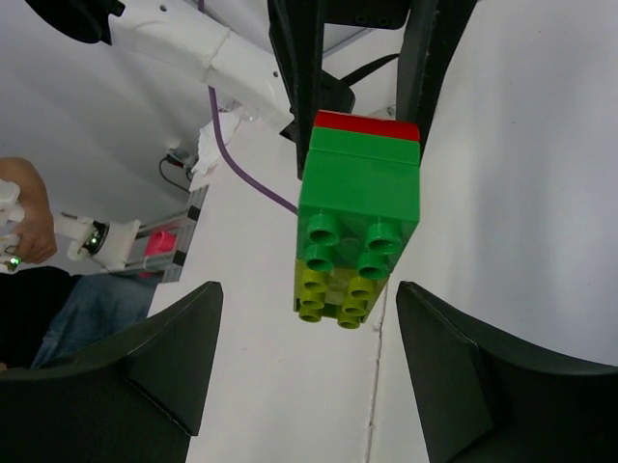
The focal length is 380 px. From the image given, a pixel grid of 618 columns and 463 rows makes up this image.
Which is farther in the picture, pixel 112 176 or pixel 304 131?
pixel 112 176

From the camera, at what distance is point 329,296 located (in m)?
0.14

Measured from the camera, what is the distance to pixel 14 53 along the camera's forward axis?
953mm

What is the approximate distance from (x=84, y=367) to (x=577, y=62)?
1.655 ft

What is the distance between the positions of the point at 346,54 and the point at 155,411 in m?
0.72

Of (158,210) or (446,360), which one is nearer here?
(446,360)

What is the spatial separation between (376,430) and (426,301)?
0.33 m

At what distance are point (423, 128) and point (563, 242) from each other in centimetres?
28.2

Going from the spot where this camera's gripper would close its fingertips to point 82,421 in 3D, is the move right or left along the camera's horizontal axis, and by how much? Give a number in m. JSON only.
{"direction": "left", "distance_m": 0.034}

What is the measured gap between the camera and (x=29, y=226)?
2.404ft

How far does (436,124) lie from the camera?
497mm

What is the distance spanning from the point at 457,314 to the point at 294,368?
1.368ft

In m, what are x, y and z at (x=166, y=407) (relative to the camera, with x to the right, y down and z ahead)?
(-0.036, 0.042, 0.092)

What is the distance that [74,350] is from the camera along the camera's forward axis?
3.131ft

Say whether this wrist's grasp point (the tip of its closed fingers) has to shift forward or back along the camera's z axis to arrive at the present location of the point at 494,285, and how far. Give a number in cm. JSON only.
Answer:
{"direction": "forward", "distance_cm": 21.7}

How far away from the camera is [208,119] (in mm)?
1138

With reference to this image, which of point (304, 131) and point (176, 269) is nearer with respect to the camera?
point (304, 131)

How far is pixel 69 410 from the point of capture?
2.18 inches

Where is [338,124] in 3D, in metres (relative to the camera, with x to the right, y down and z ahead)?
(0.007, -0.033, 0.113)

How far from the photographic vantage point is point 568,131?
1.234 ft

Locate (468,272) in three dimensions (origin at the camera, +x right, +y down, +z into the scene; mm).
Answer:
(157, 37, 389)

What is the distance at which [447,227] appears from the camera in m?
0.43

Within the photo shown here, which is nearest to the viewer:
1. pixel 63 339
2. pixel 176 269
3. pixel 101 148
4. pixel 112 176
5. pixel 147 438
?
pixel 147 438

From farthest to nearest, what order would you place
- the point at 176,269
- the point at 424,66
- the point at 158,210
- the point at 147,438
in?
the point at 158,210, the point at 176,269, the point at 424,66, the point at 147,438

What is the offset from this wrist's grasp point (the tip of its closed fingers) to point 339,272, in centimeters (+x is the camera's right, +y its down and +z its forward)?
(1.0, -1.0, -2.8)

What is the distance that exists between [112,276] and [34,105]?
585 mm

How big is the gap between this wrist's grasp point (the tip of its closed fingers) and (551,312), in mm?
275
